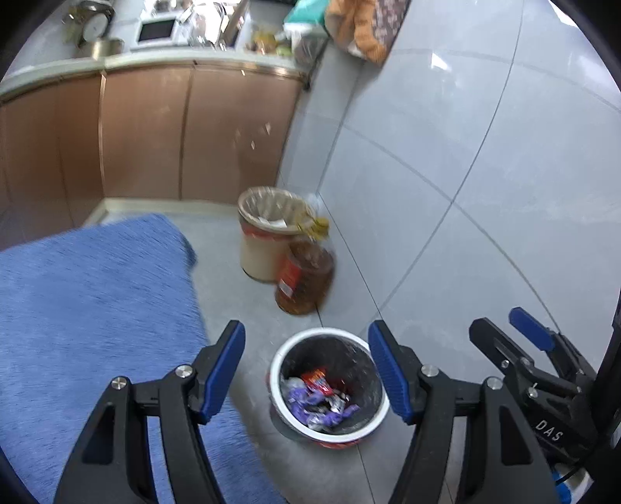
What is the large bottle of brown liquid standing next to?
A cream-coloured bin

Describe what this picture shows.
Black gripper jaws with blue pads are held above a room with a blue cloth on the left, a white-rimmed bin on the floor, and a cluttered counter with brown cabinets at the back.

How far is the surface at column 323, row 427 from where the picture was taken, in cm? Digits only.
46.9

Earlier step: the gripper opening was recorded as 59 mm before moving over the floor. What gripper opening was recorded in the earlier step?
59 mm

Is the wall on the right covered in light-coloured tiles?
Yes, it is.

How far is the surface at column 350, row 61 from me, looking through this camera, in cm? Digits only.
58.9

